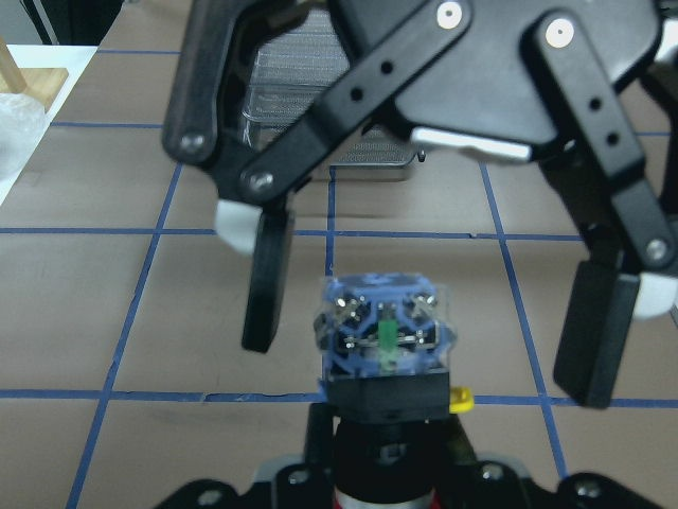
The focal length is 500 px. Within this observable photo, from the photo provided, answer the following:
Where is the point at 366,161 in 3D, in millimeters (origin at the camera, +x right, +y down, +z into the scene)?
(27, -129, 689)

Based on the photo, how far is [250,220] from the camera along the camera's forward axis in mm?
136

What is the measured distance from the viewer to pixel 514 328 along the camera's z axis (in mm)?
555

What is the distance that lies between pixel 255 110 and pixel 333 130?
65.0 centimetres

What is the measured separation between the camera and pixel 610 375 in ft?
0.469

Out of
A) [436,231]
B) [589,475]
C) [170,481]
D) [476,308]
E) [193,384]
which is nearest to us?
[589,475]

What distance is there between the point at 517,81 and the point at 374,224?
1.665ft

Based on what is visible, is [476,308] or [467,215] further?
[467,215]

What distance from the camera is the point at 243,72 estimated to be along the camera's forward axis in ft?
0.441

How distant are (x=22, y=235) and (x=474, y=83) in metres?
0.647

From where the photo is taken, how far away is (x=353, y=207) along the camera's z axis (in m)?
0.646

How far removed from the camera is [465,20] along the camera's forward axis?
117 mm

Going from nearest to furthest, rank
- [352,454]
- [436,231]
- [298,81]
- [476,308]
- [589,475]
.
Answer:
[589,475]
[352,454]
[476,308]
[436,231]
[298,81]

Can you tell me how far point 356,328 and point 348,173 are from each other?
0.550 metres

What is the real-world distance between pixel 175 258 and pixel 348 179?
245 millimetres

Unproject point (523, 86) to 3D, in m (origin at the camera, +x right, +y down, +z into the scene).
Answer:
(0.045, -0.042, 0.124)

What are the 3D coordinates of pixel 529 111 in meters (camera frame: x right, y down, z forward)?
(0.047, -0.037, 0.127)

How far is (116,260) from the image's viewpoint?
1.937ft

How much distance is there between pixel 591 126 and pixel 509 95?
22 millimetres

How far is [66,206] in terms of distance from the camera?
2.079ft

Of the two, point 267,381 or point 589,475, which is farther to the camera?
point 267,381

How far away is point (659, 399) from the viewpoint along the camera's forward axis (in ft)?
1.697

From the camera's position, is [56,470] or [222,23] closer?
[222,23]
